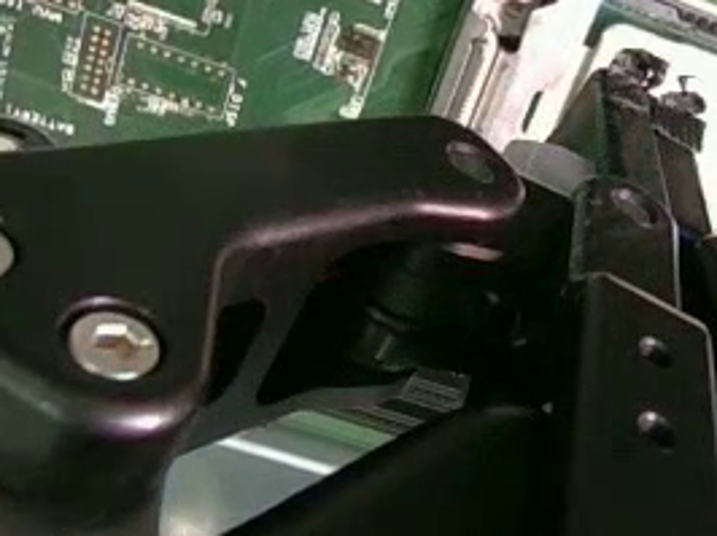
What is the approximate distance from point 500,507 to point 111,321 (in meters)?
0.03

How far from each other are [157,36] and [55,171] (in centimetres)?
11.7

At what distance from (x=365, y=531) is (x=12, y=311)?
28 millimetres

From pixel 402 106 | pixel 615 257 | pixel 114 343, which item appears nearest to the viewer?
pixel 114 343

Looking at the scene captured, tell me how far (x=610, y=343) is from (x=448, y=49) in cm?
11.2

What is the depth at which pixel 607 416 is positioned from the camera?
0.08m

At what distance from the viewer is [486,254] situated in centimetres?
11.1

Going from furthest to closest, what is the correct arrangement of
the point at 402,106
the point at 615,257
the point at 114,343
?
the point at 402,106
the point at 615,257
the point at 114,343

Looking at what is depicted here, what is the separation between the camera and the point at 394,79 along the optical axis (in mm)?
197

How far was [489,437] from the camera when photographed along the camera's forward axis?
8.7cm

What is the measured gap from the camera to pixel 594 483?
2.97 inches

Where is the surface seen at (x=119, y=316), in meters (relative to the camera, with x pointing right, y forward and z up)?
(-0.016, 0.079, -0.003)

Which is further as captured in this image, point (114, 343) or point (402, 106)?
point (402, 106)

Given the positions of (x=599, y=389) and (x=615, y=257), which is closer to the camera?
(x=599, y=389)

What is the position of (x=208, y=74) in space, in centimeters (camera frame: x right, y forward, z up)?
(-2.7, 20.2, 3.6)

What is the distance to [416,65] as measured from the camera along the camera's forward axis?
196 mm

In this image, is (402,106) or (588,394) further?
(402,106)

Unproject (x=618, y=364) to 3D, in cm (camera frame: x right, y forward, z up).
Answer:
(2.2, 8.9, -0.8)

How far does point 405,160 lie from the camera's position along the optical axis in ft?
0.36

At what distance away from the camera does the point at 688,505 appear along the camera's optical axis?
0.250 feet

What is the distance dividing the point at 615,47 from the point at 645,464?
0.385 ft

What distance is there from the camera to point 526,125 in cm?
19.1
